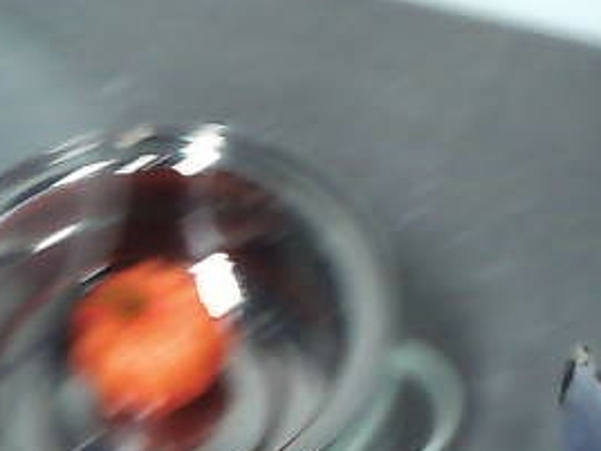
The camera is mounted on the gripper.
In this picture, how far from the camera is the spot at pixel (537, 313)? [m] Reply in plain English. Seen from the camera, the spot at pixel (537, 313) lies at a depth of 0.647 meters.
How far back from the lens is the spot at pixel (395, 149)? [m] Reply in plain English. In camera coordinates, the spot at pixel (395, 149) has a depth of 0.739 meters.
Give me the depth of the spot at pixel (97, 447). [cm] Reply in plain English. From where the picture was taken, the spot at pixel (97, 447) is about 54.5 centimeters away.
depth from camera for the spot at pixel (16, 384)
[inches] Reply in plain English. The distance between the lens and the spot at pixel (16, 384) is 21.8 inches.
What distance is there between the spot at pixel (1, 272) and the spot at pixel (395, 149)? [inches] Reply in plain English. The segment joining the spot at pixel (1, 272) and the spot at pixel (395, 149) has a length of 12.4 inches.
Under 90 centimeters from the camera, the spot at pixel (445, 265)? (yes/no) Yes.
